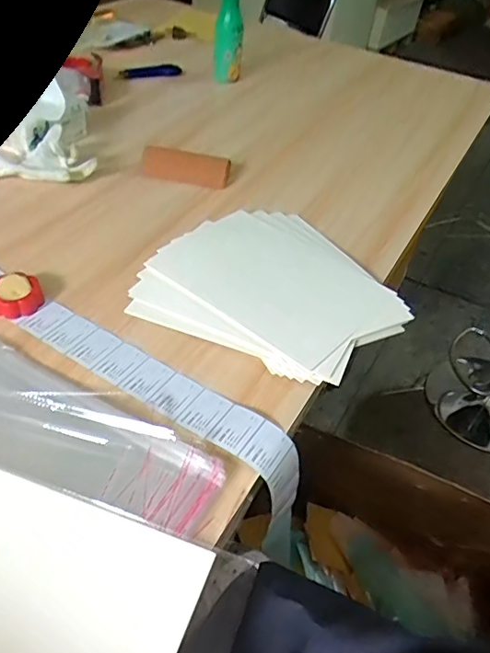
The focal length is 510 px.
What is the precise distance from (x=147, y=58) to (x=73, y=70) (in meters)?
0.360

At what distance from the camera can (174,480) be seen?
495mm

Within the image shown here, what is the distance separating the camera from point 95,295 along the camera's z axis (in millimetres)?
697

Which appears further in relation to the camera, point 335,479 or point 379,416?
point 379,416

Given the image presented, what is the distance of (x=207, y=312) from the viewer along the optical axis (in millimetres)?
668

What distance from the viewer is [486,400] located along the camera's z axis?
4.994 feet

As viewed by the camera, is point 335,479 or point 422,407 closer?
point 335,479

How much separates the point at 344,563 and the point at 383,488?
18.5 centimetres

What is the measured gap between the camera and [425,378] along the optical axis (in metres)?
1.742

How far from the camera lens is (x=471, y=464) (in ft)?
4.870

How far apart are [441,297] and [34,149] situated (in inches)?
61.47

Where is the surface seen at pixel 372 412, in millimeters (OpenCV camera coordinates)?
(387, 264, 1549)

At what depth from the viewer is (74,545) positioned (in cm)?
45.0

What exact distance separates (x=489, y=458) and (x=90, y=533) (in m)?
1.372

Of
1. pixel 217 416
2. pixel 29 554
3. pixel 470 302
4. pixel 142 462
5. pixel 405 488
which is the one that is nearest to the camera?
pixel 29 554

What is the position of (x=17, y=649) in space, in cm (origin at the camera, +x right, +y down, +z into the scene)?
(-18.2, 25.9, 39.0)

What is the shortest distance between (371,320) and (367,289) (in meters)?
0.049

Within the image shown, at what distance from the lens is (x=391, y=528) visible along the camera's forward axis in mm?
1020

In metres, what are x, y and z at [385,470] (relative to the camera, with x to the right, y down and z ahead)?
(0.264, 0.272, 0.954)

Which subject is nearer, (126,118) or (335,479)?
(335,479)

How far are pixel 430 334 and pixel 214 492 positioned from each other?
1529 millimetres

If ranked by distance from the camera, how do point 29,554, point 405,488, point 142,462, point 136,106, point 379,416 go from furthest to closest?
point 379,416, point 136,106, point 405,488, point 142,462, point 29,554

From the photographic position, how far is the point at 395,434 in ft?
5.049
